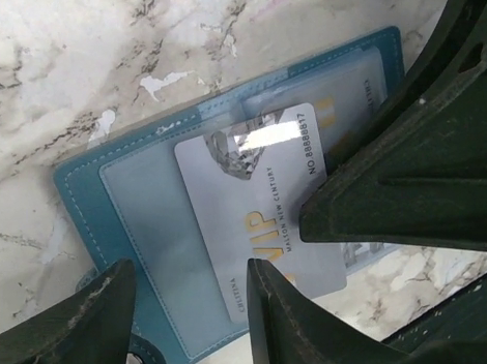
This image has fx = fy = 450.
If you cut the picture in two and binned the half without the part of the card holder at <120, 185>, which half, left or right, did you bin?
right
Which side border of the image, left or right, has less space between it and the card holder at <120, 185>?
left
